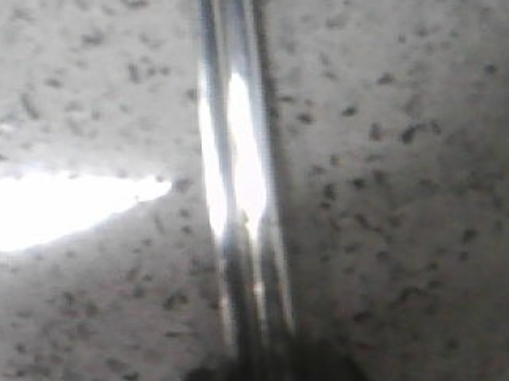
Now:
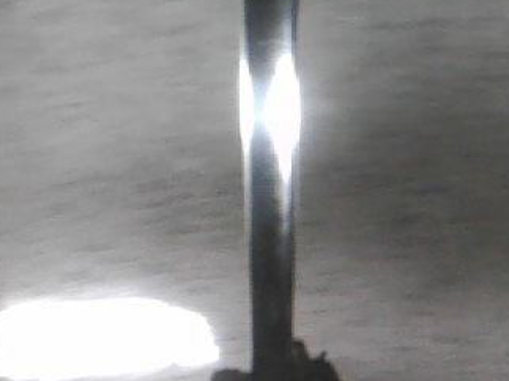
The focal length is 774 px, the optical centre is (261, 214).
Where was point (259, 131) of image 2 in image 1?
moved
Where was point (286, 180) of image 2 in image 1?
moved
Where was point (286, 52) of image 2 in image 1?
moved
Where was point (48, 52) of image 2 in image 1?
out of view
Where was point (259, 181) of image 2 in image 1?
moved
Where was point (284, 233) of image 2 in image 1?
moved
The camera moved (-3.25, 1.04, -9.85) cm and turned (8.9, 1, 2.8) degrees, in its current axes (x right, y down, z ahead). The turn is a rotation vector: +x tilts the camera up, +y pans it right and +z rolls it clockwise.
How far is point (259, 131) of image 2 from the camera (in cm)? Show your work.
Match in image 1: it moved, so can't triangulate
Estimated depth ≈ 9.4 cm
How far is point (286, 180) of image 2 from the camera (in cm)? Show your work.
Match in image 1: it moved, so can't triangulate
Estimated depth ≈ 9.8 cm
